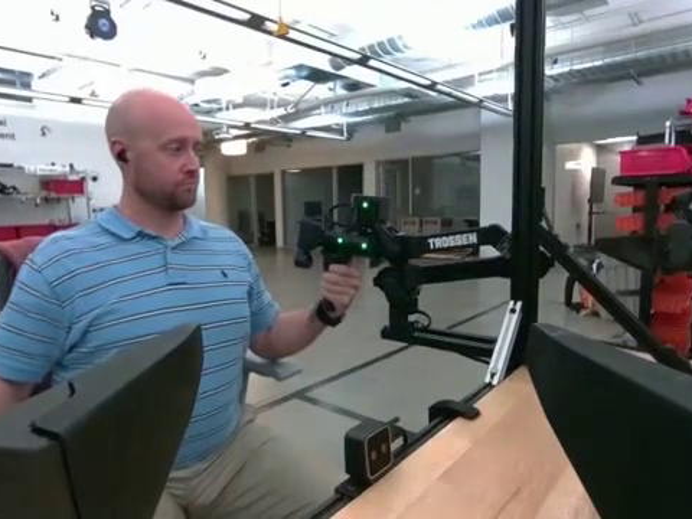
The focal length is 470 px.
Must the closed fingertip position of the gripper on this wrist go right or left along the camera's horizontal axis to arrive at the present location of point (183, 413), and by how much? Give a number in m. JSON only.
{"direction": "left", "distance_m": 0.037}

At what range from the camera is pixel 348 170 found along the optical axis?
5.389m

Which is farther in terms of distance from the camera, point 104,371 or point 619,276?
point 619,276

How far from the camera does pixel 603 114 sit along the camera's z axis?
495.1 cm

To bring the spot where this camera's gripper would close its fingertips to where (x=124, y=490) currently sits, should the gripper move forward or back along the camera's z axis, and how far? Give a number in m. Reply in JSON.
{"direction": "back", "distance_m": 0.038}

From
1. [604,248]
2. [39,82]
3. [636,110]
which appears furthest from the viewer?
[636,110]

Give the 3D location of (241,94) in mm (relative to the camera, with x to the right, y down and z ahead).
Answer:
(-1165, -1828, 5113)

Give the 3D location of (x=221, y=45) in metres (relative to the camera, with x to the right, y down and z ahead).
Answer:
(-1.224, -2.091, 4.488)

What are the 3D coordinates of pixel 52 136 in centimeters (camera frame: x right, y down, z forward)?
(-287.6, -120.8, 437.6)

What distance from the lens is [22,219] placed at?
4137 millimetres

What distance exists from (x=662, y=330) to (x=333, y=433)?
1.738 metres

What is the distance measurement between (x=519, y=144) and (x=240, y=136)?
4.886 m

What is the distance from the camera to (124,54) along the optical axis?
14.664 feet

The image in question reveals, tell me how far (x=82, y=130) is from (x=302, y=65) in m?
2.344

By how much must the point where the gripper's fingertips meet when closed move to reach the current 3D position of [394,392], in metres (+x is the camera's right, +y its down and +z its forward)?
(0.266, 0.743, 2.578)

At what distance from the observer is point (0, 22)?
12.215 feet

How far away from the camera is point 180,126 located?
0.716 meters

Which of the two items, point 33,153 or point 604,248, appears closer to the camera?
point 604,248

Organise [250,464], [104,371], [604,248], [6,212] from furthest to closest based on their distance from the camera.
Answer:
1. [6,212]
2. [250,464]
3. [604,248]
4. [104,371]

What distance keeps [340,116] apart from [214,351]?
4840 mm

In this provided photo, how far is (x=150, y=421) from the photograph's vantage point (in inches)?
3.13

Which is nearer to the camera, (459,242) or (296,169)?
(459,242)

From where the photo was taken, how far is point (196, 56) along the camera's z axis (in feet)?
15.322

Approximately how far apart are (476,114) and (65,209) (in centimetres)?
447.8

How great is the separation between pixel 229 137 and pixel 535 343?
18.093ft

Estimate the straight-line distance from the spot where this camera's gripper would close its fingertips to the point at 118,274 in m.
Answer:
0.679

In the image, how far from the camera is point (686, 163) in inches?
89.53
